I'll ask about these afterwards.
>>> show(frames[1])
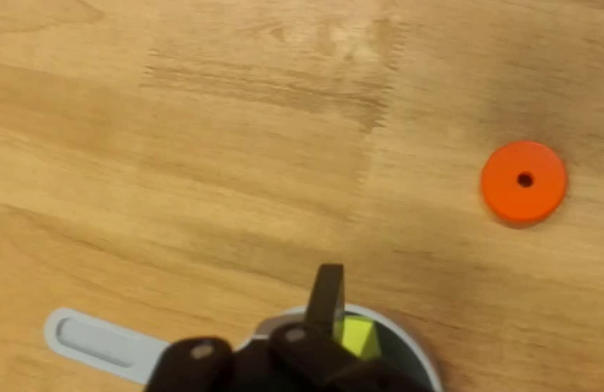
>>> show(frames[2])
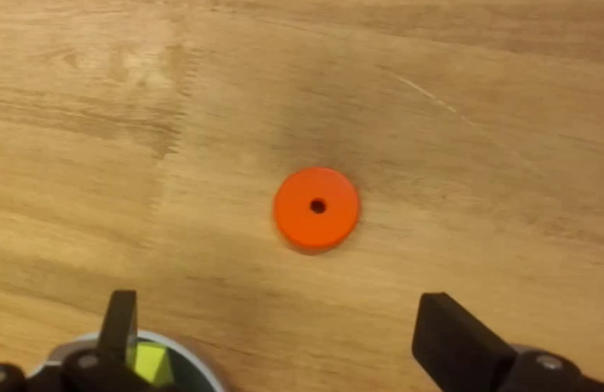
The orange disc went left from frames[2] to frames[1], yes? no
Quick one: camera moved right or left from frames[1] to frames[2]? right
